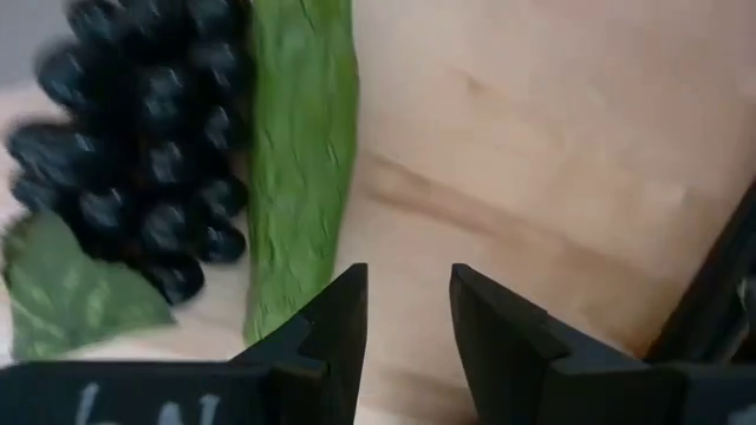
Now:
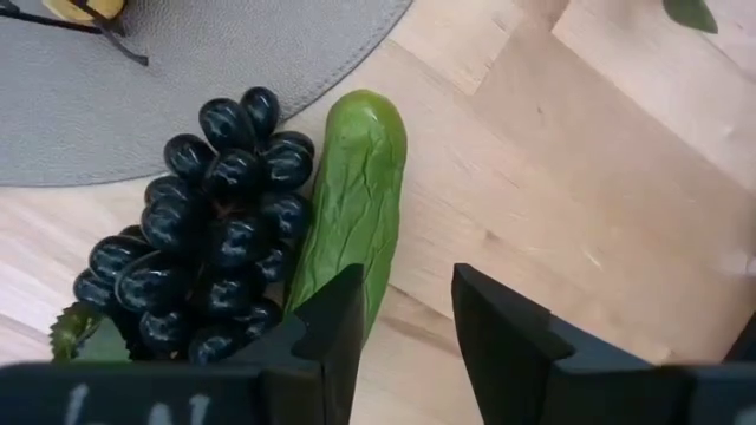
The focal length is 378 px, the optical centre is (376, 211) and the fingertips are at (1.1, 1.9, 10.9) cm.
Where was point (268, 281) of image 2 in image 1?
[221, 150]
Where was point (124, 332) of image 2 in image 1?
[73, 227]
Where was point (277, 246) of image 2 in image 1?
[218, 103]
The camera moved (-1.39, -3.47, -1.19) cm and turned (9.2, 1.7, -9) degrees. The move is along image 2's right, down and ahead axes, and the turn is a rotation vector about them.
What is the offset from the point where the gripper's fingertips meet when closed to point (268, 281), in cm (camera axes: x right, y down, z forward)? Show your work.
Match in image 1: (221, 150)
Lens distortion: small
Corrected for the turn = (221, 150) rotated by (-9.2, -1.7, 9) degrees = (217, 186)
Disparity in y = 186 - 281 = -95 px
Pixels from centre = 186 - 211 = -25 px
Depth = (focal length * move down - pixels from centre * move ahead) / disparity = (378 * (-3.47) - (-25) * (-1.19)) / (-95) = (-1311.66 - 29.75) / (-95) = -1341.41 / (-95) = 14.1 cm
Right of the camera = (x - centre x) * depth / focal length = (268 - 376) * 14.1 / 378 = -4.0 cm
Down from the camera = (y - centre y) * depth / focal length = (281 - 211) * 14.1 / 378 = 2.6 cm
From the fingertips = (right, down, depth) - fingertips = (-4.0, 2.6, 14.1) - (1.1, 1.9, 10.9) = (-5.1, 0.7, 3.2) cm
Would closing now pinch that exact spot? no
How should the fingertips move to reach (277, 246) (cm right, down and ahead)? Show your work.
Match in image 1: (218, 103)
Lens distortion: small
Corrected for the turn = (218, 103) rotated by (-9.2, -1.7, 9) degrees = (225, 142)
Disparity in y = 142 - 246 = -104 px
Pixels from centre = 142 - 211 = -69 px
Depth = (focal length * move down - pixels from centre * move ahead) / disparity = (378 * (-3.47) - (-69) * (-1.19)) / (-104) = (-1311.66 - 82.11) / (-104) = -1393.77 / (-104) = 13.4 cm
Right of the camera = (x - centre x) * depth / focal length = (277 - 376) * 13.4 / 378 = -3.5 cm
Down from the camera = (y - centre y) * depth / focal length = (246 - 211) * 13.4 / 378 = 1.2 cm
From the fingertips = (right, down, depth) - fingertips = (-3.5, 1.2, 13.4) - (1.1, 1.9, 10.9) = (-4.6, -0.7, 2.5) cm
Would closing now pinch that exact spot? no
